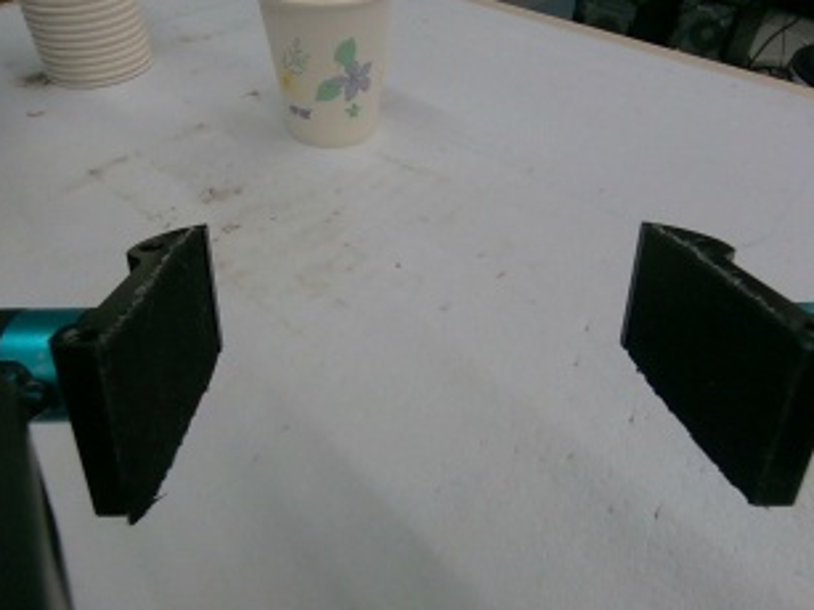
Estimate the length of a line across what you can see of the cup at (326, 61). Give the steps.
Real span ≈ 5.8 cm
Edge pixels: (274, 61), (385, 61)
Span in the image = 385 - 274 = 111 px
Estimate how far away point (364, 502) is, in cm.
17.5
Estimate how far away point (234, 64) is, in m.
0.412
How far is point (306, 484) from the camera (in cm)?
17.9
